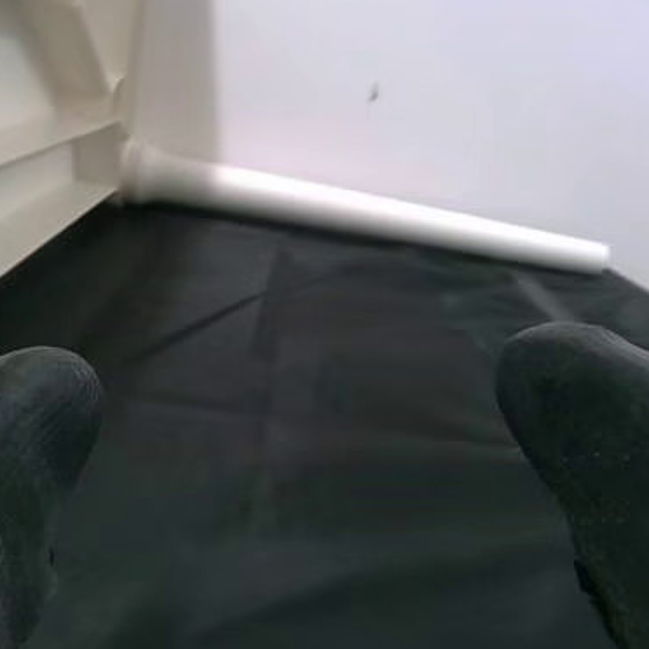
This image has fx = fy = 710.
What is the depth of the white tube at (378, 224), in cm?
52.4
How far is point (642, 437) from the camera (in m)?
0.072
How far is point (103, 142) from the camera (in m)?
0.501
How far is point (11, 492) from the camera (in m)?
0.071
